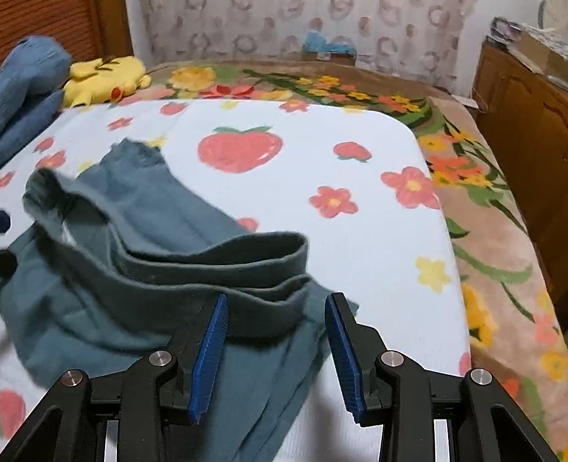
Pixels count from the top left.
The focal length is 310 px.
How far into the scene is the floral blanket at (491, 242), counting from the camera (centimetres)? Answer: 52.1 cm.
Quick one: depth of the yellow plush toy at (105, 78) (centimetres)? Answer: 85.4 cm.
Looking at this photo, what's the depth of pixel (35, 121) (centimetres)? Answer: 31.1 cm.
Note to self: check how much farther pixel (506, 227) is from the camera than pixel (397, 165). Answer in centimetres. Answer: 28.9 cm.
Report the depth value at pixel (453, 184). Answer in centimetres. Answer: 65.0 cm.
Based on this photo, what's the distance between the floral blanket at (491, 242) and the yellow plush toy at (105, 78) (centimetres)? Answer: 121.8 cm.
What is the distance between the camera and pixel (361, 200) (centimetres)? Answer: 23.4 cm.
